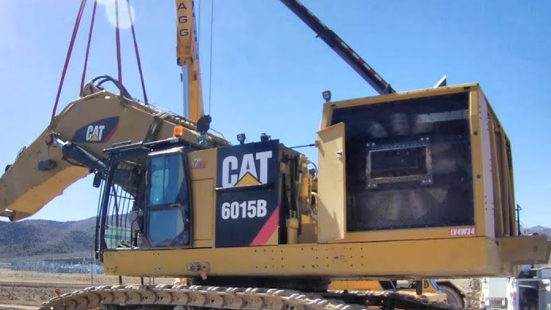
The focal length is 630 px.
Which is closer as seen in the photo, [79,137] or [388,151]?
[388,151]

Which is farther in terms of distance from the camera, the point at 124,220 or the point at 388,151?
the point at 124,220

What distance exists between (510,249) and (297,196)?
2.64m

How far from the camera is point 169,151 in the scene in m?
8.70

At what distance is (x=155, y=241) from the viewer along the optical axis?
8.53 metres

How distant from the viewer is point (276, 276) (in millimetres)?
7830

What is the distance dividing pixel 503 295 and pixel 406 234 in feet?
21.6

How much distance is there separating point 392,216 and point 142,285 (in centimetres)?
361

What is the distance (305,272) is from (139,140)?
3812mm

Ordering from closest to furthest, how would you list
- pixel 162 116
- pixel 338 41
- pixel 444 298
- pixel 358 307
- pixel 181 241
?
pixel 358 307 < pixel 181 241 < pixel 162 116 < pixel 444 298 < pixel 338 41

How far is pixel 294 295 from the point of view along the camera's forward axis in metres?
7.10

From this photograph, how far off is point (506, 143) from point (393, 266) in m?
2.56

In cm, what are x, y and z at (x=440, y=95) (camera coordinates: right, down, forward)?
(187, -67, 719)

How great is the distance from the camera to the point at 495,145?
294 inches

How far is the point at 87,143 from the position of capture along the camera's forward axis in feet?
33.5

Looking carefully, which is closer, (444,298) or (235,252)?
(235,252)

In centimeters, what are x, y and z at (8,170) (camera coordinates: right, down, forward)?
(-455, 26, 1088)

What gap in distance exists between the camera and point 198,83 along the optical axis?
13.7 metres

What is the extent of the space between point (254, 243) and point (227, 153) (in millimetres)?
1232

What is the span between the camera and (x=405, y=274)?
694 centimetres

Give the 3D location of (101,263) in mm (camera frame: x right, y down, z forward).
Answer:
(-2472, 1552, 9036)

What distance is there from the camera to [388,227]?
23.3 ft

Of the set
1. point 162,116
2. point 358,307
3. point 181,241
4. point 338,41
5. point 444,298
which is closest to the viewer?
point 358,307
